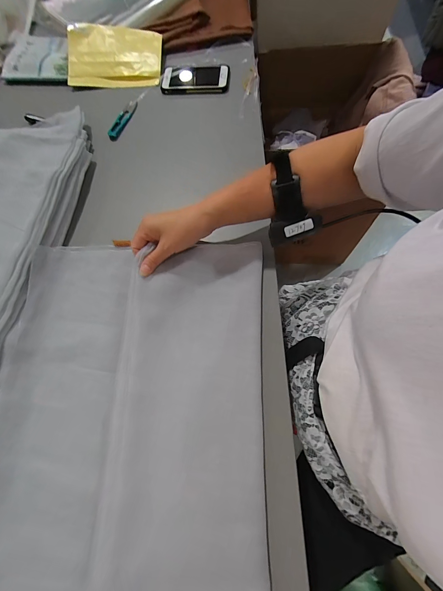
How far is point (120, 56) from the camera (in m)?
0.564
